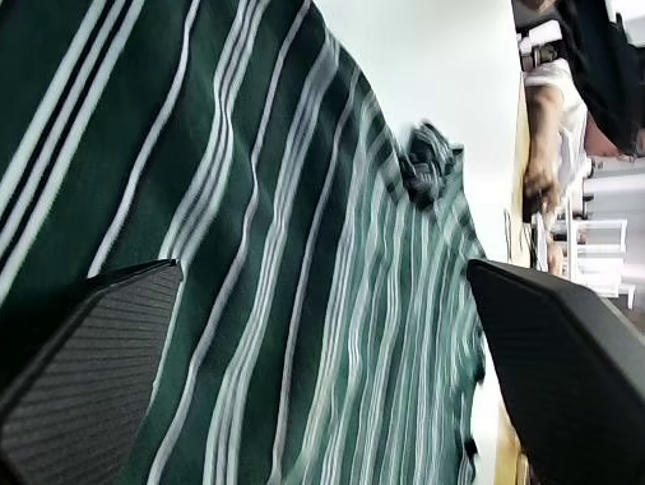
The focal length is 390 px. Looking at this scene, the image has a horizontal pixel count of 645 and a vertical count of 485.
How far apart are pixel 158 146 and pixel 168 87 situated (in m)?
0.02

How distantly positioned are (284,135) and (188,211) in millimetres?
57

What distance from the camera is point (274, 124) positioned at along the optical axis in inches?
5.88

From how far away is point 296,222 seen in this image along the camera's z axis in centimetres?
15.7

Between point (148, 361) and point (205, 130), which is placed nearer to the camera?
point (148, 361)

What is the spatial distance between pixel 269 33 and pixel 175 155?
0.223 feet

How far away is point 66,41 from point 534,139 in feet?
3.37

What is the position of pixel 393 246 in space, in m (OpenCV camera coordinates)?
(0.044, 0.003, 0.238)

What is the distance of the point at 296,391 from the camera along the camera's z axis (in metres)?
0.15

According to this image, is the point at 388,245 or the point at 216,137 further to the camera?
the point at 388,245

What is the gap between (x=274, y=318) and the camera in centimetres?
14.3

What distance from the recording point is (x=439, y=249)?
0.31m

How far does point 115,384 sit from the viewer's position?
0.07 metres

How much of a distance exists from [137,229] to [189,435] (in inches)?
2.39

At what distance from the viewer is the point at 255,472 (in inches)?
5.25

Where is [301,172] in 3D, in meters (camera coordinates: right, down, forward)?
(-0.009, -0.029, 0.160)

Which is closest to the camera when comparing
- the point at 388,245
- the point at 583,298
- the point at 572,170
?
the point at 583,298

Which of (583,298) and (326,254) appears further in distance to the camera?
(326,254)

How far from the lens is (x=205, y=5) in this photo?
4.81 inches

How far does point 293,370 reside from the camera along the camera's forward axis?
0.15 metres

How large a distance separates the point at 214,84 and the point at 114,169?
0.04 metres

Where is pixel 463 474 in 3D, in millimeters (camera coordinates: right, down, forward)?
(130, 214, 354)

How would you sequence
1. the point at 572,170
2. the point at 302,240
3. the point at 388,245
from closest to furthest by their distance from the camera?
the point at 302,240, the point at 388,245, the point at 572,170
